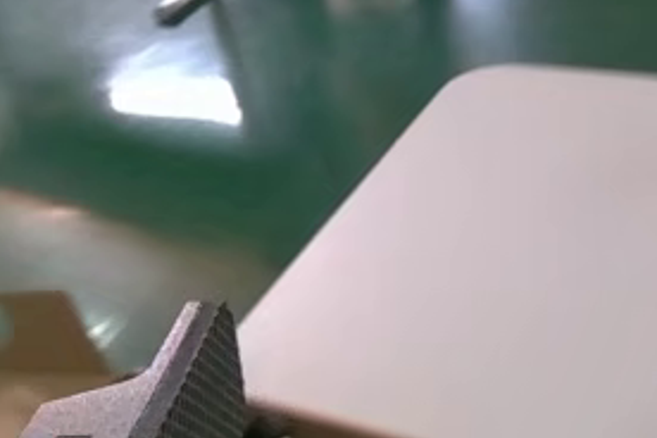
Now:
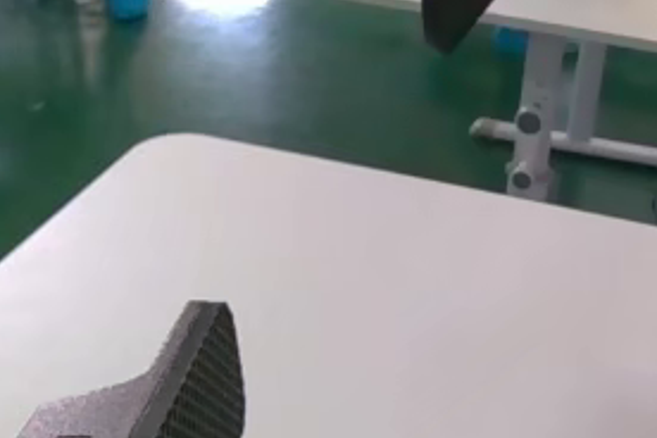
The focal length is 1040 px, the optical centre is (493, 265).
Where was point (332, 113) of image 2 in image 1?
[592, 52]
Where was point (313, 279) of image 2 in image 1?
out of view
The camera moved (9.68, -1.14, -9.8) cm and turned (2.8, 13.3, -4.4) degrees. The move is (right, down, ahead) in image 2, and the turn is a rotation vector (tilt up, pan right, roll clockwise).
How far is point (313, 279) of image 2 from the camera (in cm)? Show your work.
Match in image 1: out of view, so can't triangulate
Depth ≈ 82.1 cm
